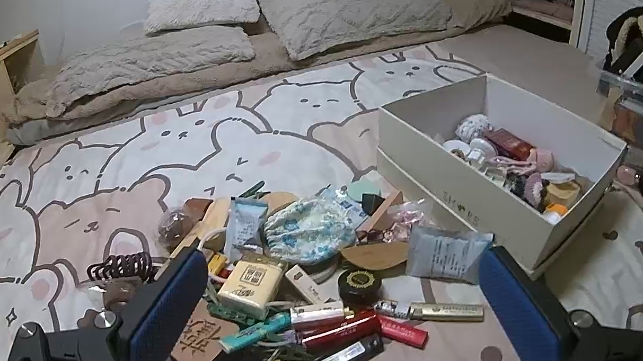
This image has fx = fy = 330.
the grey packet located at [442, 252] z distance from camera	34.8 cm
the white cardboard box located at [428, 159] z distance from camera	40.8 cm
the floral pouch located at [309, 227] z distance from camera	39.4 cm
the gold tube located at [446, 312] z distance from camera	31.0 cm
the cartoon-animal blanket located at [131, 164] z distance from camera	59.3 cm
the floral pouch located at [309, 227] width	11.3 cm
